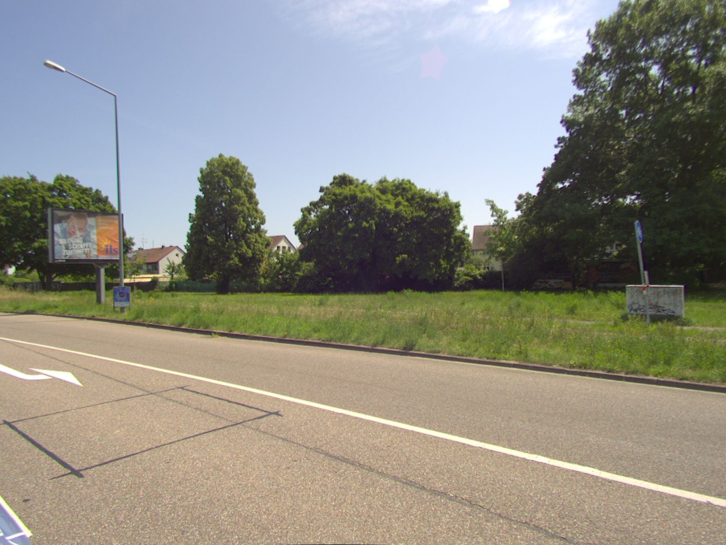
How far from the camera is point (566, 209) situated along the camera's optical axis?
3120cm

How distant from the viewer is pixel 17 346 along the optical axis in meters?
11.2

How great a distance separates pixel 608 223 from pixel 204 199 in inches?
1488

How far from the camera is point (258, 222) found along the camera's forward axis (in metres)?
49.7

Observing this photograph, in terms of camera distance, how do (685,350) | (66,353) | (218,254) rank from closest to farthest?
(685,350) < (66,353) < (218,254)

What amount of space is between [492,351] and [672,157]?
28.1m

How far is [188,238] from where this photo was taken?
47165 mm

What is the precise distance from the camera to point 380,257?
3637 centimetres

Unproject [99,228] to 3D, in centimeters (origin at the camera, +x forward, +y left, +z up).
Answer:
(2480, 1491, 240)

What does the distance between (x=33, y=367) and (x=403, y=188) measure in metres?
32.8

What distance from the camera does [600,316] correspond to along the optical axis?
15.3 meters

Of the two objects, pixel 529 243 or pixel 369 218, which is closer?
pixel 369 218

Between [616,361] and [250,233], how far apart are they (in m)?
47.1

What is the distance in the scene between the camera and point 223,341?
481 inches

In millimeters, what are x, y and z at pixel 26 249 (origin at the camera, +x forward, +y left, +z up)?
(50255, 38842, 2565)

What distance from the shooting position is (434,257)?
3730 centimetres

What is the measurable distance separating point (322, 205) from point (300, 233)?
465cm

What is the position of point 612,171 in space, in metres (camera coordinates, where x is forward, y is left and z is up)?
(32.81, -17.50, 6.87)

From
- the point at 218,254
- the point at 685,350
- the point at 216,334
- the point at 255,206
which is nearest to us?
the point at 685,350

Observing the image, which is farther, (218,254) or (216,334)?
(218,254)

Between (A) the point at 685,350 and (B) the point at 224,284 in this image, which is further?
(B) the point at 224,284

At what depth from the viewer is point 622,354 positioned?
8.01 meters

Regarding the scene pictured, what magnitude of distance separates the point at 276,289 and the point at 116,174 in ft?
115
